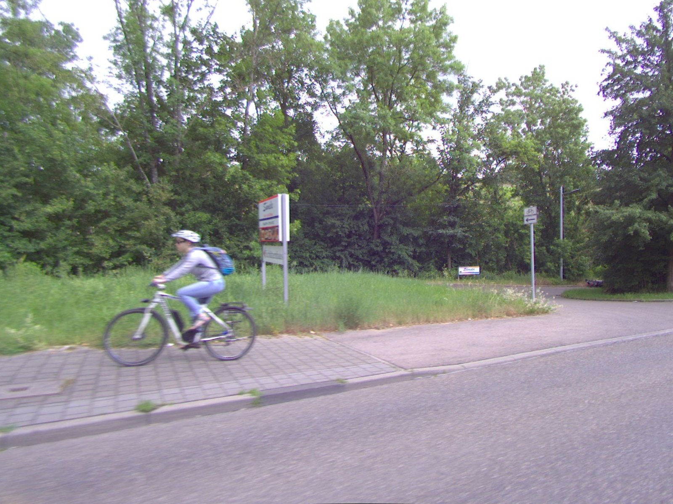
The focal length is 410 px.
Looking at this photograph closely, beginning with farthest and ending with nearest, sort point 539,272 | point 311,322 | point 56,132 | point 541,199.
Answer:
point 541,199 → point 539,272 → point 56,132 → point 311,322

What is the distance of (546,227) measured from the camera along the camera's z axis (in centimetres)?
3814

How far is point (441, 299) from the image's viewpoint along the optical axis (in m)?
10.5

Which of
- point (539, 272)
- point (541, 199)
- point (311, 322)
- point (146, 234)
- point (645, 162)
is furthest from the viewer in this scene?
point (541, 199)

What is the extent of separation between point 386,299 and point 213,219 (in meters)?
14.9

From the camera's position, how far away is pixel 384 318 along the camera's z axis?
8917mm

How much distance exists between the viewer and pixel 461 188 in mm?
36207

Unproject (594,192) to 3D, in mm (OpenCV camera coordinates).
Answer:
(13045, -2880, 20038)

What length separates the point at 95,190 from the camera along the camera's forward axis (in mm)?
20622

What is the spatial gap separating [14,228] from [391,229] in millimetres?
28150

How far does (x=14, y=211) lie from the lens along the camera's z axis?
742 inches

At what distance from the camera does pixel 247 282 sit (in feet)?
19.0

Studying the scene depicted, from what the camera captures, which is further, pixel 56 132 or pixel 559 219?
pixel 559 219

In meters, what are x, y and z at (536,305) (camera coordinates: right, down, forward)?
(5.45, 1.39, 10.89)

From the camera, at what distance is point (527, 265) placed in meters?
40.3

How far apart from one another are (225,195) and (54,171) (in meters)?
7.43

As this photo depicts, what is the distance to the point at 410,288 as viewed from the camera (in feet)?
37.1

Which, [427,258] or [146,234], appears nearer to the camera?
[146,234]

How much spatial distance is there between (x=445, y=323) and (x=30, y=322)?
7224mm

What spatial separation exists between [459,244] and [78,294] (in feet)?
111

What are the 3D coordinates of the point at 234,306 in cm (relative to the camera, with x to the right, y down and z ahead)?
(-137, 72, 574)

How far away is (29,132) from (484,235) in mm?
32476
